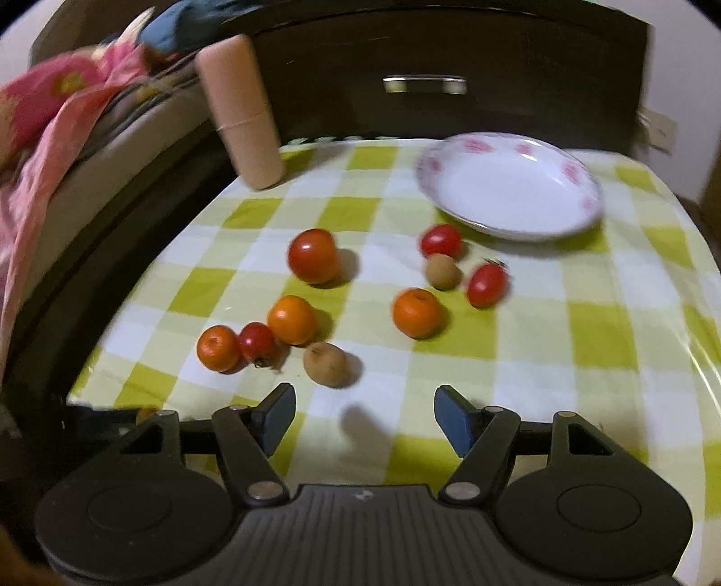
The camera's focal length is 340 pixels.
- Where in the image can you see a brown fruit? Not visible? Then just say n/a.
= 326,363
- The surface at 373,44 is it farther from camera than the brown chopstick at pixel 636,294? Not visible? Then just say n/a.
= n/a
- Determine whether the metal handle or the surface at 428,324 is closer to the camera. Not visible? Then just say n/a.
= surface at 428,324
